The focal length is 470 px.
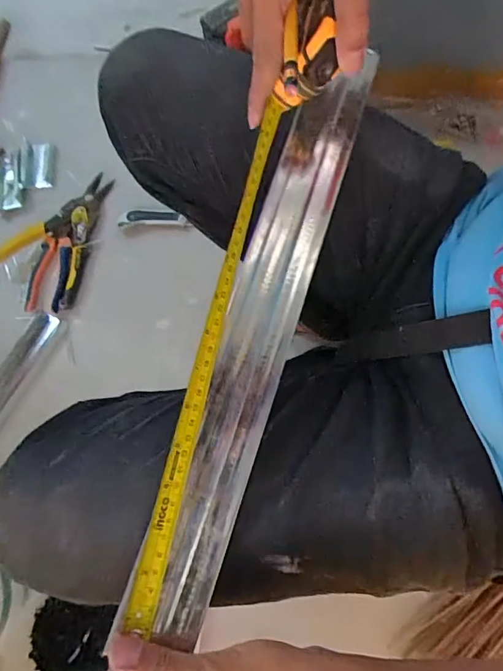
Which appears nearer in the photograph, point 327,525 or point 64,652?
point 327,525

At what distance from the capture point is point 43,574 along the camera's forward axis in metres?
0.302

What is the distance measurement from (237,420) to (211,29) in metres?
0.786

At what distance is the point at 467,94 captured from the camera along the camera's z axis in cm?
77.0

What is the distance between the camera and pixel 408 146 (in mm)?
427

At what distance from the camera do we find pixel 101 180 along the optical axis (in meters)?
0.777

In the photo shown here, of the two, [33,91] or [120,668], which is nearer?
[120,668]

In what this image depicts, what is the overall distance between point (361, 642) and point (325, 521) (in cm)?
39.1

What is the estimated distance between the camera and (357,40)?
307mm

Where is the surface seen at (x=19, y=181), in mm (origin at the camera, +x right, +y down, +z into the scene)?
(-388, -256, 789)

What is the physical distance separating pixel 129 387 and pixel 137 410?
410 mm

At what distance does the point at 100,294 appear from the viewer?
0.742 m

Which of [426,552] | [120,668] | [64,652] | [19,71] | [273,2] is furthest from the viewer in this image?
[19,71]

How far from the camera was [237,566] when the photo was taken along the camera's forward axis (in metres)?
0.309

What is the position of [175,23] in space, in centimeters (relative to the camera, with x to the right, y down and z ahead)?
(-15.5, -63.4, 96.0)

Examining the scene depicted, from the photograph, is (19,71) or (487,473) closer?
(487,473)

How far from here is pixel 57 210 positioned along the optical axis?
2.551ft

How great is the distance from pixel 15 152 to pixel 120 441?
0.682 metres

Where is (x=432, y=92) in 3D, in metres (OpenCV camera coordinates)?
(0.296, -0.396, 0.771)

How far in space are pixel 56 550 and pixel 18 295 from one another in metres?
0.546

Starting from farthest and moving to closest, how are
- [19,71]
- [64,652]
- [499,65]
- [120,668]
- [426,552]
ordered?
[19,71] > [499,65] > [64,652] > [426,552] > [120,668]

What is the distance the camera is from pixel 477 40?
685 millimetres

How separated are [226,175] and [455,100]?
1.811 ft
